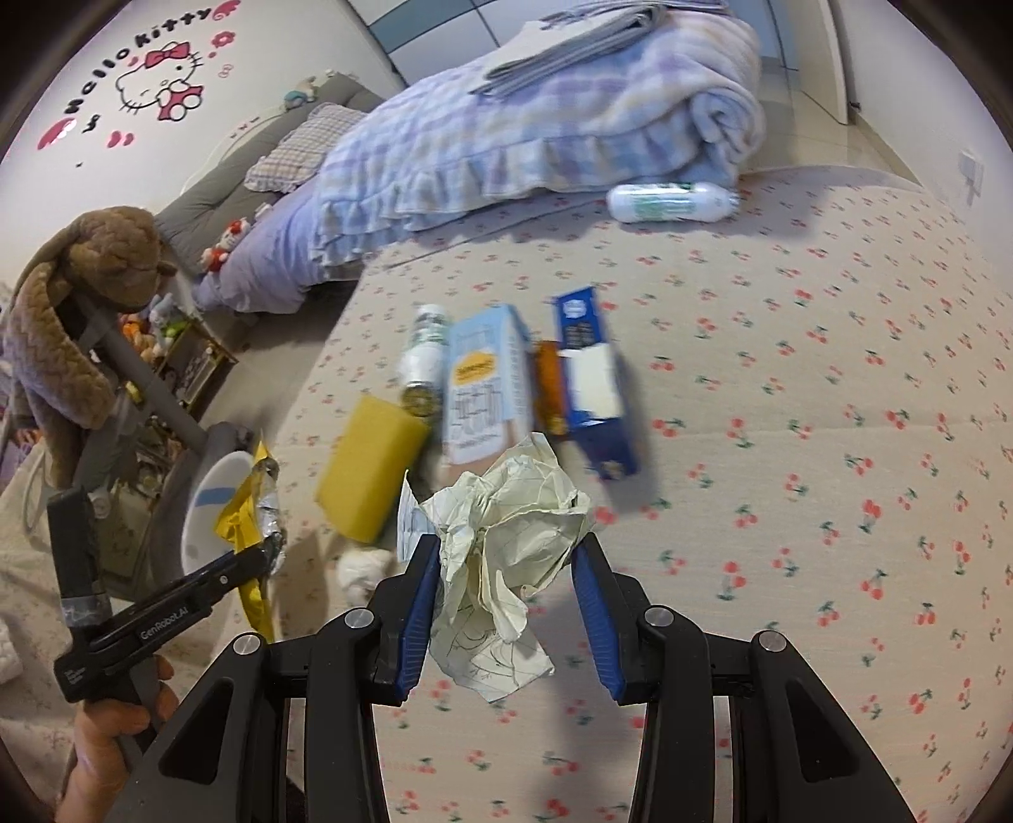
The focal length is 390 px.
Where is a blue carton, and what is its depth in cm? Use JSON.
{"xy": [596, 413], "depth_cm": 16.3}
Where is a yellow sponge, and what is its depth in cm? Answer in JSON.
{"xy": [381, 441], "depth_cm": 23.0}
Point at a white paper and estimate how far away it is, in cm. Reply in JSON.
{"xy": [508, 527], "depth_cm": 11.1}
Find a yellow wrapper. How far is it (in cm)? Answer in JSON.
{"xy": [237, 521], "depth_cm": 23.1}
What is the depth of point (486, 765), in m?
0.151
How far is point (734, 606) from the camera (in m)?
0.149
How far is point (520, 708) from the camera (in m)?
0.164
